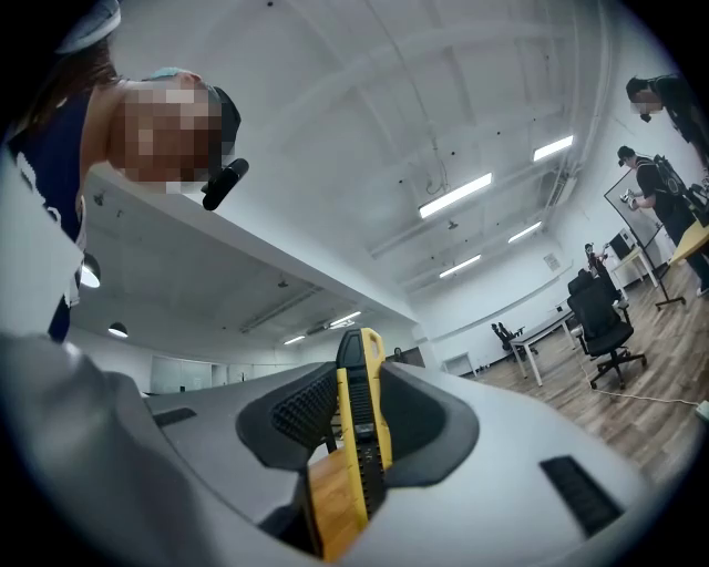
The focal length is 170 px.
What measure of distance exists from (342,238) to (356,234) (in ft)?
2.689

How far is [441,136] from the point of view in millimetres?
1995

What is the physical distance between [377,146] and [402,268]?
337.6 cm

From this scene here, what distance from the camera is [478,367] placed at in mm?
4306

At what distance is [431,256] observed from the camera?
4.652 meters

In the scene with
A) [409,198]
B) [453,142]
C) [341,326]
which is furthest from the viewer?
[341,326]

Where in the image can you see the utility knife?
(360, 443)

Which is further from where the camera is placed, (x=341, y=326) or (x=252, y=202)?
(x=341, y=326)

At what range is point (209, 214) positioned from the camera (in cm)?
84.2

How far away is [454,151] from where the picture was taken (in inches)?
86.96

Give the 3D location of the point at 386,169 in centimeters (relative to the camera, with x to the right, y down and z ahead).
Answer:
(48.5, -183.2, 242.2)

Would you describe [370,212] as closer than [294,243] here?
No

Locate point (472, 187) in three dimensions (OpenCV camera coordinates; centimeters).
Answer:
(166.8, -135.7, 193.9)

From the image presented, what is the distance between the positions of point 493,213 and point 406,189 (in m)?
2.822

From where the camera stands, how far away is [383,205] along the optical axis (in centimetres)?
300.4

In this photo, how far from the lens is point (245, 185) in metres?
1.233

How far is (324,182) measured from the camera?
240.2 cm

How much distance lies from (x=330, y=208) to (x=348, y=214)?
367 millimetres
